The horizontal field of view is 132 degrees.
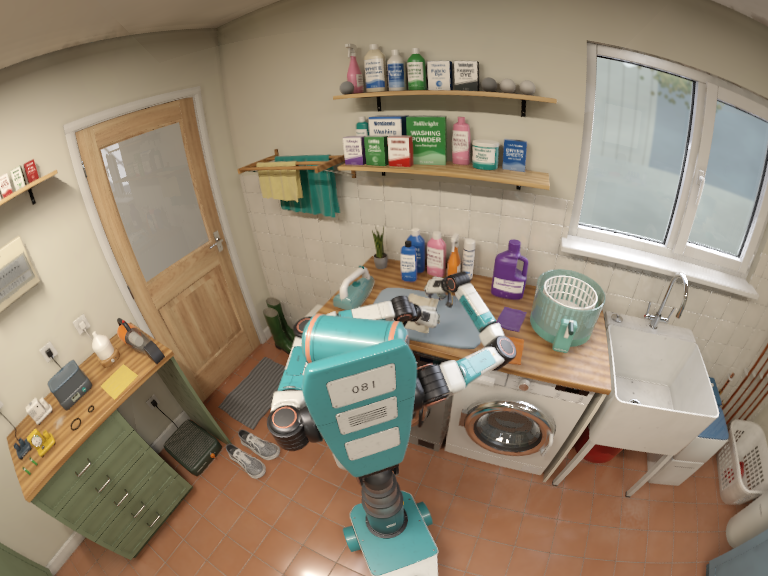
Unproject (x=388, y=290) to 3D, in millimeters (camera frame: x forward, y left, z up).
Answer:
(1632, -22, -12)

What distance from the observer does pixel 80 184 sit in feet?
3.589

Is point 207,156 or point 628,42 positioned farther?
point 207,156

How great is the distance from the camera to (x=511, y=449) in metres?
1.469

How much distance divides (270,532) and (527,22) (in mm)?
2720

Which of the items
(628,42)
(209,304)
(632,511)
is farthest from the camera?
(209,304)

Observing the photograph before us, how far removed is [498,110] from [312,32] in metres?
1.035

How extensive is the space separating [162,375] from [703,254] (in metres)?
3.080

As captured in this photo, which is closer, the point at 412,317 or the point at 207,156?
the point at 412,317

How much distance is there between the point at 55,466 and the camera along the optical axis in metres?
0.736

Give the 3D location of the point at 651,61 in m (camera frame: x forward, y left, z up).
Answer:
(0.830, -1.112, 0.942)

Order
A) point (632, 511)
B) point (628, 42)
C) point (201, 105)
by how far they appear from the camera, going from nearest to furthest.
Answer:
point (628, 42)
point (632, 511)
point (201, 105)

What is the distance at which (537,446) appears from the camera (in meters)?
1.360

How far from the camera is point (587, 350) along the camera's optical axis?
119.8cm

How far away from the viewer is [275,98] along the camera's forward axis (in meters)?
1.654

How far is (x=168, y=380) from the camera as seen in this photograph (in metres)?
1.669

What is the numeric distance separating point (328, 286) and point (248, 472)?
134.8 centimetres

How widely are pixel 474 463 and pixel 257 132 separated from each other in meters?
2.402

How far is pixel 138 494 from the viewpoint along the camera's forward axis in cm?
114.3

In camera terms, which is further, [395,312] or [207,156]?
[207,156]

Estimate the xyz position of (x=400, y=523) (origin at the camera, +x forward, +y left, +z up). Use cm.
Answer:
(119.8, -7.2, -102.5)

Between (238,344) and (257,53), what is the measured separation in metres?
2.075

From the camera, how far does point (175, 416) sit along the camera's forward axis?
6.227ft
